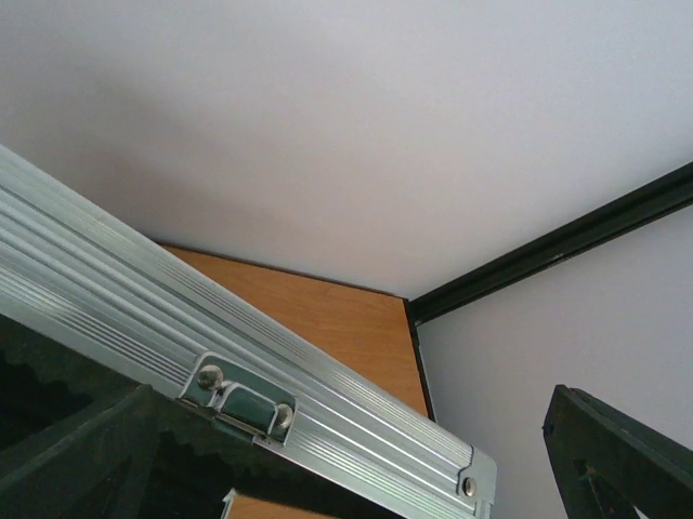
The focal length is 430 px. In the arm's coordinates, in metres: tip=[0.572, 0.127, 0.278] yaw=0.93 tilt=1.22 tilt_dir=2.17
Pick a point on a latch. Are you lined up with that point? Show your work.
Latch: pixel (249, 406)
Spot straight below the gripper: (297, 428)
Gap right in the picture ≈ -0.014 m
Gap up in the picture ≈ 0.002 m
Picture right, in the arm's axes = (cos(yaw), sin(yaw)) = (cos(0.93), sin(0.93)) = (0.598, 0.802)
Picture up, in the arm's axes = (-sin(yaw), cos(yaw)) = (-0.802, 0.598)
Move = gap right × picture right + gap up × picture up = -0.014 × (0.598, 0.802) + 0.002 × (-0.802, 0.598) = (-0.010, -0.010) m
New position = tip + move = (0.572, 0.127) + (-0.010, -0.010) = (0.562, 0.117) m
Length of the move = √((-0.010)² + (-0.010)²) = 0.014 m
Lined up (within 0.02 m)? 0.014 < 0.02, so yes
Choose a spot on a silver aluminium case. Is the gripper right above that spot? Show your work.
Silver aluminium case: pixel (85, 280)
Spot straight below the gripper: (297, 428)
Gap right in the picture ≈ -0.057 m
Gap up in the picture ≈ 0.023 m
Picture right, in the arm's axes = (cos(yaw), sin(yaw)) = (cos(0.93), sin(0.93)) = (0.598, 0.802)
Picture up, in the arm's axes = (-sin(yaw), cos(yaw)) = (-0.802, 0.598)
Move = gap right × picture right + gap up × picture up = -0.057 × (0.598, 0.802) + 0.023 × (-0.802, 0.598) = (-0.053, -0.032) m
New position = tip + move = (0.572, 0.127) + (-0.053, -0.032) = (0.519, 0.095) m
Length of the move = √((-0.053)² + (-0.032)²) = 0.062 m
Lined up (within 0.02 m)? 0.062 ≥ 0.02, so no
